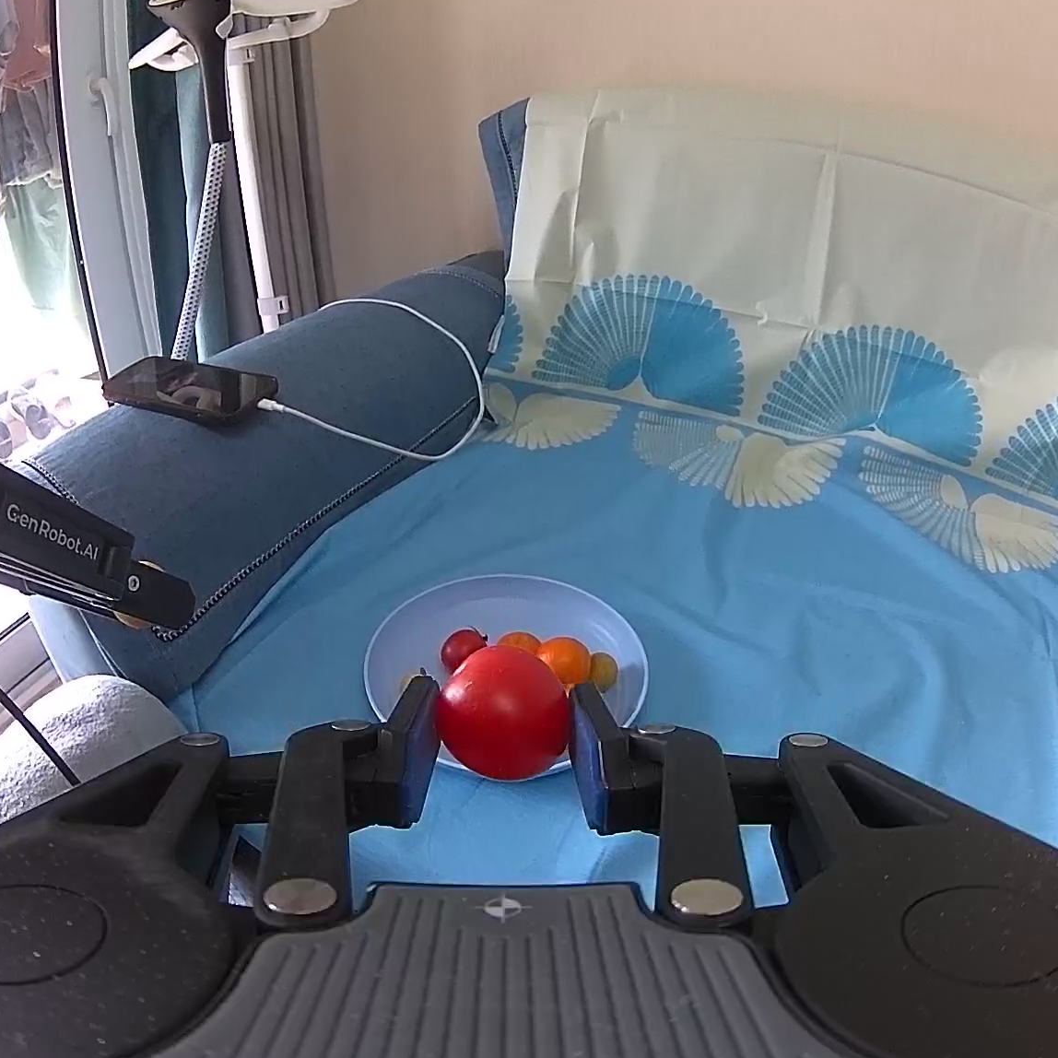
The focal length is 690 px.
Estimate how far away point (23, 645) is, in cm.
104.2
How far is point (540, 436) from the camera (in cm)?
81.1
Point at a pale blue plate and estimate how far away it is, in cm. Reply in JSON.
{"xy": [494, 605], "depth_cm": 54.2}
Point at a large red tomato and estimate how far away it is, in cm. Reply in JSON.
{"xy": [504, 709], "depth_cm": 12.2}
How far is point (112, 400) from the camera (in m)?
0.529
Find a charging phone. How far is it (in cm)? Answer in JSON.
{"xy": [202, 393], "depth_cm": 52.8}
